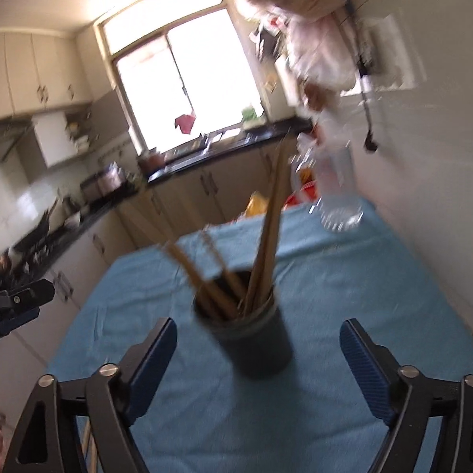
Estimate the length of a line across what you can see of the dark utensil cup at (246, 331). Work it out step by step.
Physical size ≈ 6.3 cm
Opposite edges: (217, 341), (282, 321)
Size in pixels = √((282 - 217)² + (341 - 321)²) = 68 px
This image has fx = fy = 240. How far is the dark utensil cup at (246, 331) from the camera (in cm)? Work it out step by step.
Distance = focal length × physical size / size in pixels = 240 × 6.3 / 68 = 22.2 cm
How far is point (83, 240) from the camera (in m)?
1.168
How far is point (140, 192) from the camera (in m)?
1.455
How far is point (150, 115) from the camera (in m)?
1.732
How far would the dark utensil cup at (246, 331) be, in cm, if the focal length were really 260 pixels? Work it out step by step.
Distance = focal length × physical size / size in pixels = 260 × 6.3 / 68 = 24.1 cm
